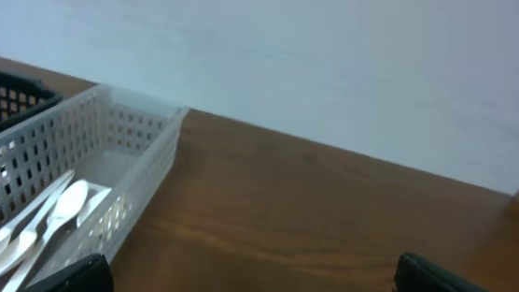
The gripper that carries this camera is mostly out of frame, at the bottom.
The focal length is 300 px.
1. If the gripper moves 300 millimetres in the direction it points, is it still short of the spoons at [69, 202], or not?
no
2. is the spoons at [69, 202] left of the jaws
yes
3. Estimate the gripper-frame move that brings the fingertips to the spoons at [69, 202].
left: 184 millimetres; down: 90 millimetres; forward: 193 millimetres
